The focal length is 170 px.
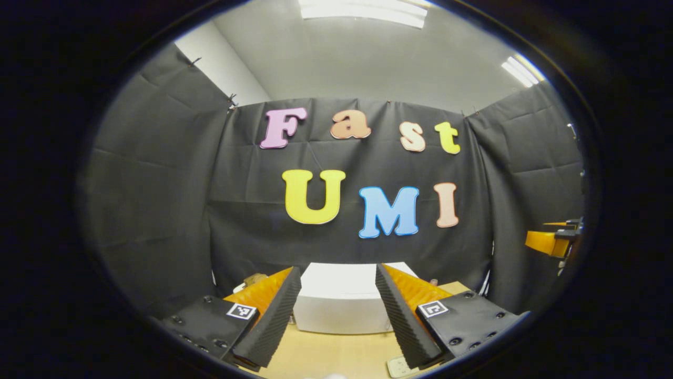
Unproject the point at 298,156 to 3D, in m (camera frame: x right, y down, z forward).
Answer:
(-0.226, -0.241, 0.974)

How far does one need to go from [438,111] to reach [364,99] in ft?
2.202

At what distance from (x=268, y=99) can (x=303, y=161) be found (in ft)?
7.905

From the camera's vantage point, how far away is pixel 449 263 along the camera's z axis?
2.656 feet

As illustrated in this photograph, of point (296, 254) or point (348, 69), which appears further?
point (348, 69)

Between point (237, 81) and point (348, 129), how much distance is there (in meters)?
1.922

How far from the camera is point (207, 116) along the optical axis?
77.0 cm

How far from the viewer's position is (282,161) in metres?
0.956

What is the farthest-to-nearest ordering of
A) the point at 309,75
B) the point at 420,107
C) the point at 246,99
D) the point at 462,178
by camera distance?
the point at 309,75
the point at 246,99
the point at 420,107
the point at 462,178

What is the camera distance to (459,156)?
988 millimetres

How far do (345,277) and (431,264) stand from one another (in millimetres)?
639

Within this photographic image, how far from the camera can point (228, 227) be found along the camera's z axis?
81.3 cm

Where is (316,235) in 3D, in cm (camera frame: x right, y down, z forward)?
(-10.3, 26.6, 87.2)

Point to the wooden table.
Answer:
(326, 352)

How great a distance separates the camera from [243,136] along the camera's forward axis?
969 mm

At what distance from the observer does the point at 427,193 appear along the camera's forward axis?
930 mm

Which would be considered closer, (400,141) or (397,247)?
(397,247)

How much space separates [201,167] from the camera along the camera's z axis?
29.76 inches
